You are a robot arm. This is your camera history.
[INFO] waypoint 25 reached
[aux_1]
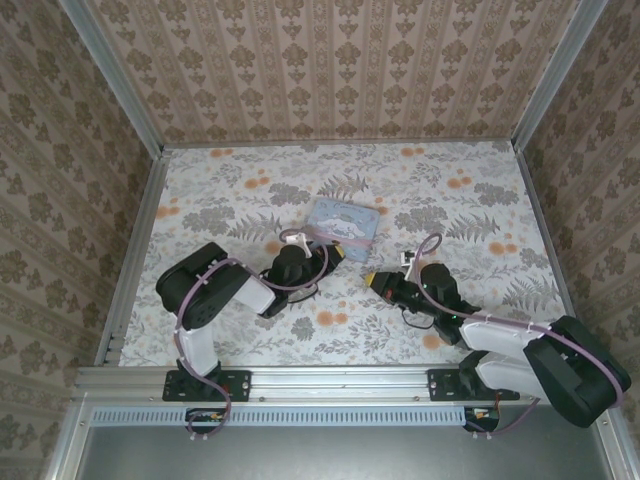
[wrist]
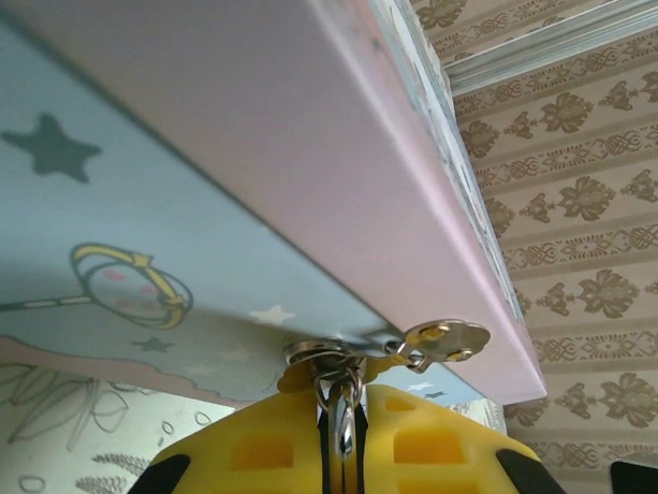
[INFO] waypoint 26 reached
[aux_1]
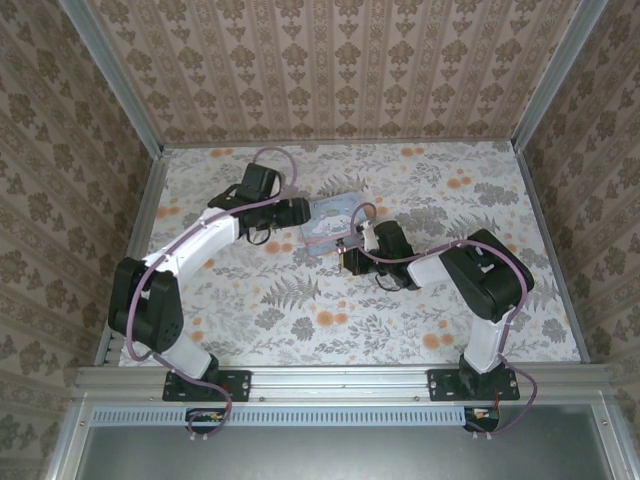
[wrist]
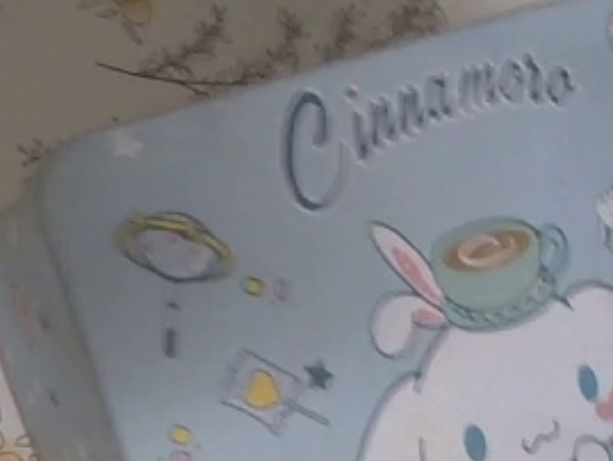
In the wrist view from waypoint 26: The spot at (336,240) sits 17.6 cm from the camera.
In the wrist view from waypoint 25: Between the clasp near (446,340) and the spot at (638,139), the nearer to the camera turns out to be the clasp near (446,340).
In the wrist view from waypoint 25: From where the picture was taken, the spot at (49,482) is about 9.0 cm away.
